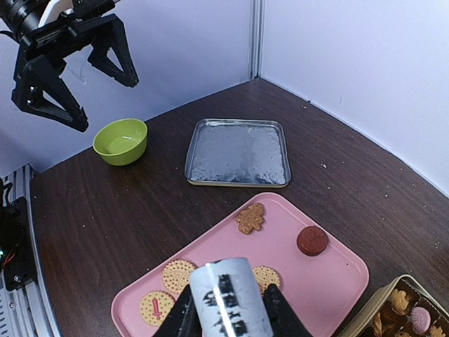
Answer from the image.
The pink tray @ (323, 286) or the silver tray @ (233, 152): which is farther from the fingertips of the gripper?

The silver tray

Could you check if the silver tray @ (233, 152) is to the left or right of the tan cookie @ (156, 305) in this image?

Right

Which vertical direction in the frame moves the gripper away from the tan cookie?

Up

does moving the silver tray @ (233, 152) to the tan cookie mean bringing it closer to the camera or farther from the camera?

Closer

